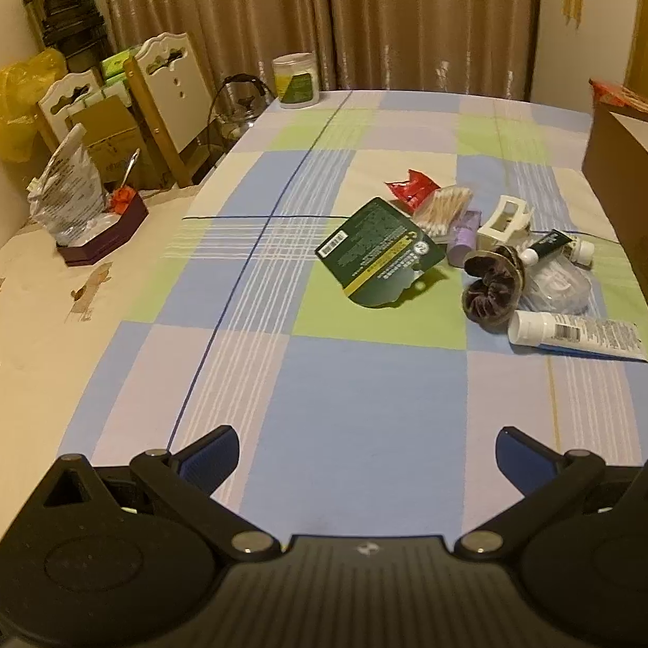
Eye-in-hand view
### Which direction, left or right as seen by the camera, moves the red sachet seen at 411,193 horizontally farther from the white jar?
Right.

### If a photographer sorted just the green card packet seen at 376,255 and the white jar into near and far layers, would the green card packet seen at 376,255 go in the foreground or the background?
The foreground.

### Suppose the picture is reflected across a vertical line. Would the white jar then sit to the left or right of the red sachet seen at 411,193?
Right.

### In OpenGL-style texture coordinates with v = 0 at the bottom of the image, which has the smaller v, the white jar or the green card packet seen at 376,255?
The green card packet.

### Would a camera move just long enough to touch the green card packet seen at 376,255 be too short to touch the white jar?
Yes.

